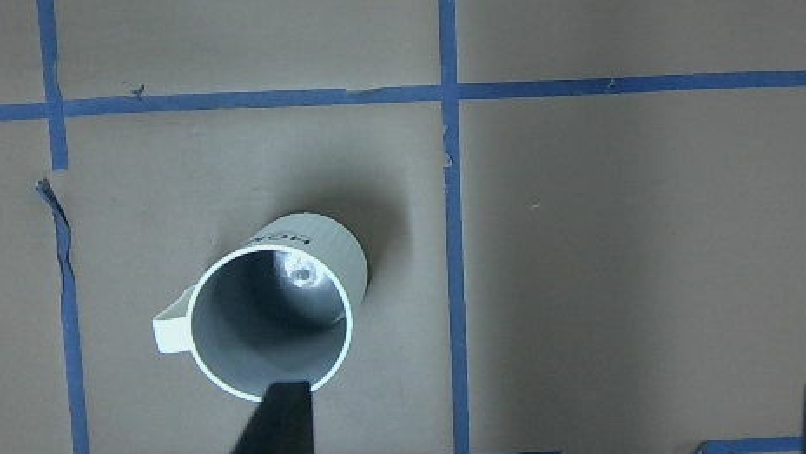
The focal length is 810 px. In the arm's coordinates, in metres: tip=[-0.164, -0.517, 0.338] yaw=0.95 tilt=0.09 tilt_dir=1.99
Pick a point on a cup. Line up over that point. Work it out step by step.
Cup: pixel (275, 315)
Going straight down, the gripper lands at: (489, 185)
Error right in the picture ≈ -0.135 m
Error up in the picture ≈ -0.079 m
Picture right, in the arm's axes = (cos(yaw), sin(yaw)) = (cos(0.95), sin(0.95)) = (0.582, 0.813)
Picture up, in the arm's axes = (-sin(yaw), cos(yaw)) = (-0.813, 0.582)
Move = error right * picture right + error up * picture up = -0.135 * (0.582, 0.813) + (-0.079) * (-0.813, 0.582) = (-0.014, -0.156) m
New position = tip + move = (-0.164, -0.517) + (-0.014, -0.156) = (-0.178, -0.673) m
Length of the move = sqrt((-0.014)^2 + (-0.156)^2) = 0.157 m
Lined up before the move (within 0.02 m)? 0.157 >= 0.02, so no
